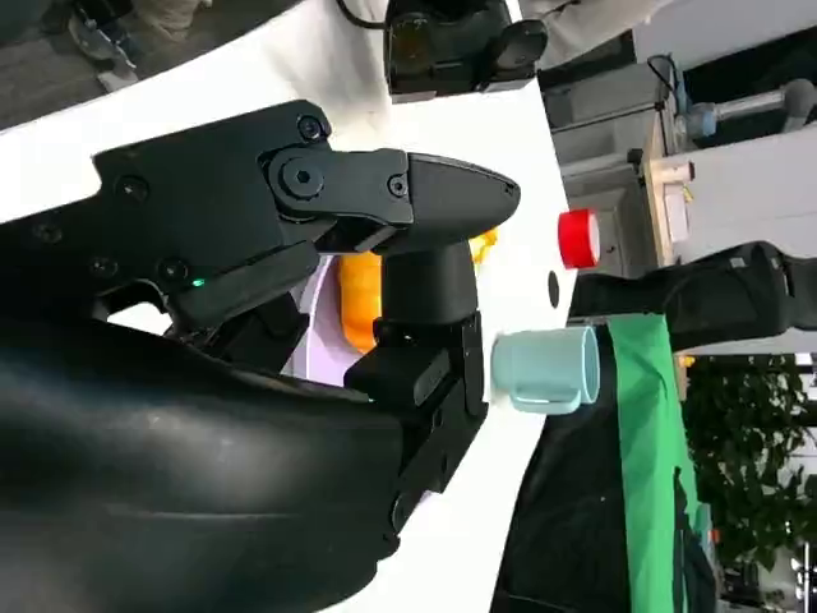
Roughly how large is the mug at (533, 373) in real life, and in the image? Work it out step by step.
Actual size ~ 11.2 cm
Endpoints: (492, 377), (598, 367)
Size in the image = sqrt((598 - 492)**2 + (377 - 367)**2) = 106 px
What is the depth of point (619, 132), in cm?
203.5
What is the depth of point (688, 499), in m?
1.232
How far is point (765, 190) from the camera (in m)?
1.935
